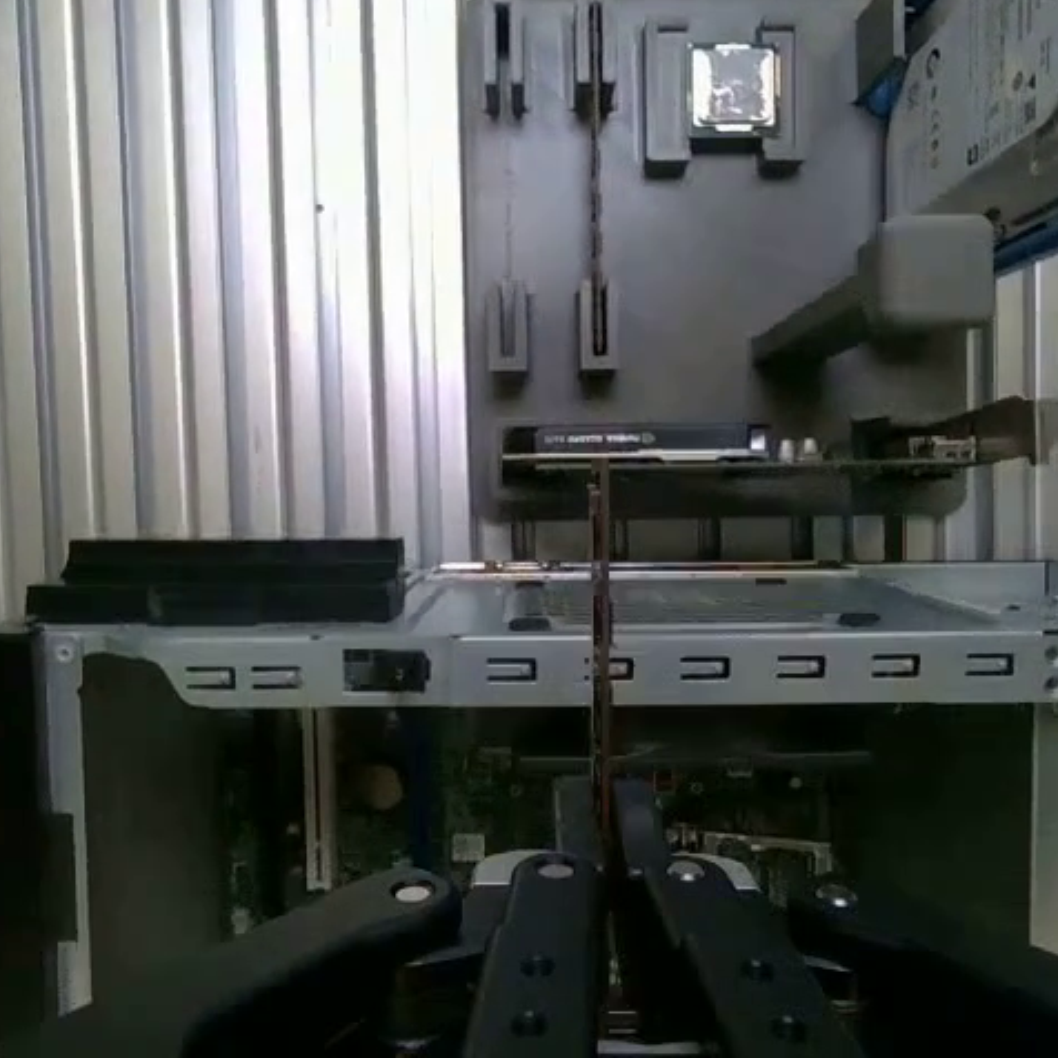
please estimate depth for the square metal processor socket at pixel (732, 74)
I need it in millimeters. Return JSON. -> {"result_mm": 341}
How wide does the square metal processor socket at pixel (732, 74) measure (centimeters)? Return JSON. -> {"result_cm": 3.5}
